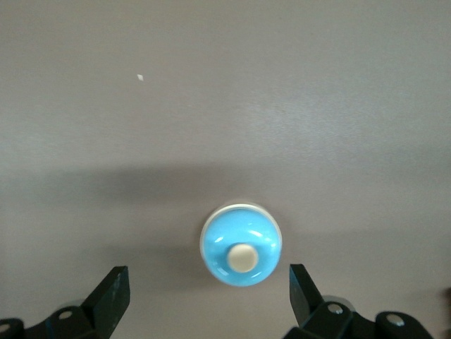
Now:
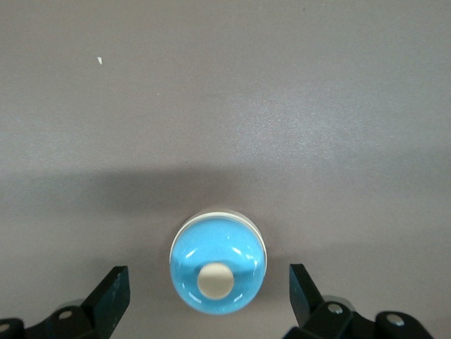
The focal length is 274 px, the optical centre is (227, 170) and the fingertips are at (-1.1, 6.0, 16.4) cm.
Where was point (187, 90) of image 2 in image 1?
[213, 102]
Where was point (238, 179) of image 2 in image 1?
[256, 176]
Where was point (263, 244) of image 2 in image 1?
[279, 229]
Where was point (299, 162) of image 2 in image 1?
[307, 162]
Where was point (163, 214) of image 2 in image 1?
[191, 206]
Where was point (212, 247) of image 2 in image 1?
[237, 232]
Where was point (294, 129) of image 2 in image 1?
[303, 135]
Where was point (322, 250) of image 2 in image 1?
[326, 235]
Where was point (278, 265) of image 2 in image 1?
[290, 247]
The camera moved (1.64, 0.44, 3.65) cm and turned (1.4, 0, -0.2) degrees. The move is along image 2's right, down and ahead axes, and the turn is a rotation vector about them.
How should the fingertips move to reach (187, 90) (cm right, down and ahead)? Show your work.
In image 1: (213, 102)
Lens distortion: small
Corrected for the turn = (213, 102) rotated by (-1.4, 0, 0.2) degrees = (213, 109)
Shift in x = 213 − 187 = 26 px
Pixels from centre = 213 − 227 = -14 px
Depth = (focal length × move right − pixels from centre × move ahead) ÷ shift = (274 × 1.64 − (-14) × 3.65) ÷ 26 = (449.36 − (-51.1)) ÷ 26 = 500.46 ÷ 26 = 19.2 cm
Right of the camera = (x − centre x) × depth ÷ focal length = (187 − 227) × 19.2 ÷ 274 = -2.8 cm
Down from the camera = (y − centre y) × depth ÷ focal length = (90 − 170) × 19.2 ÷ 274 = -5.6 cm
From the fingertips = (right, down, depth) − fingertips = (-2.8, -5.6, 19.2) − (-1.1, 6.0, 16.4) = (-1.7, -11.6, 2.8) cm
Would the fingertips close on that exact spot? no
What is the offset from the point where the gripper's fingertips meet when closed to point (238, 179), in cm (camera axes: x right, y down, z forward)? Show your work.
In image 1: (256, 176)
Lens distortion: small
Corrected for the turn = (256, 176) rotated by (-1.4, 0, 0.2) degrees = (256, 183)
Shift in x = 256 − 238 = 18 px
Pixels from centre = 256 − 227 = 29 px
Depth = (focal length × move right − pixels from centre × move ahead) ÷ shift = (274 × 1.64 − 29 × 3.65) ÷ 18 = (449.36 − 105.85) ÷ 18 = 343.51 ÷ 18 = 19.1 cm
Right of the camera = (x − centre x) × depth ÷ focal length = (238 − 227) × 19.1 ÷ 274 = 0.8 cm
Down from the camera = (y − centre y) × depth ÷ focal length = (179 − 170) × 19.1 ÷ 274 = 0.6 cm
From the fingertips = (right, down, depth) − fingertips = (0.8, 0.6, 19.1) − (-1.1, 6.0, 16.4) = (1.9, -5.4, 2.7) cm
Would the fingertips close on that exact spot? no
